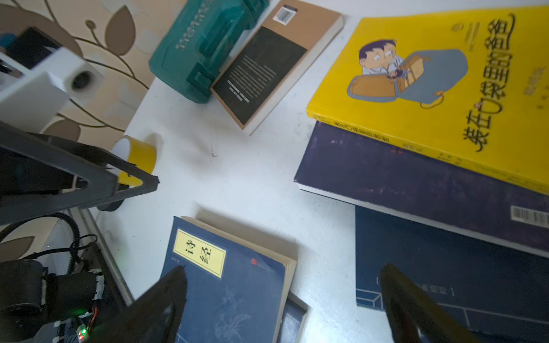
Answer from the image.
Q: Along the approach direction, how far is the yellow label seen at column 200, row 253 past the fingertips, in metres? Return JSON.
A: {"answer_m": 0.11}
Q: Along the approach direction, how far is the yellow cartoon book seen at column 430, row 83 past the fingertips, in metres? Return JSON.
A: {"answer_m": 0.14}
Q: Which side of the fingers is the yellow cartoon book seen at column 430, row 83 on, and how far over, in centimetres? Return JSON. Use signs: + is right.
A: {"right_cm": 14}
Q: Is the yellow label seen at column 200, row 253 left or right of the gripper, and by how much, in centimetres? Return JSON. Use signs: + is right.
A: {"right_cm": -10}
